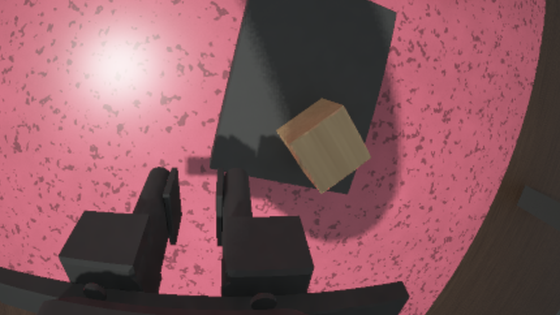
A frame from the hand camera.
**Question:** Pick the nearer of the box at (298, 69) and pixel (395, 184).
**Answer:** The box at (298, 69)

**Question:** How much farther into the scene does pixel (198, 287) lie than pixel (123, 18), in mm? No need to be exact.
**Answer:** 61 mm

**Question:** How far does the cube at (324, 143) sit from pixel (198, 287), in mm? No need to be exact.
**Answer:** 145 mm

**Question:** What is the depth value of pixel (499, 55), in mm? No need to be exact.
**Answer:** 201 mm

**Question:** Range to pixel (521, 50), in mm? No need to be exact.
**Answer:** 205 mm

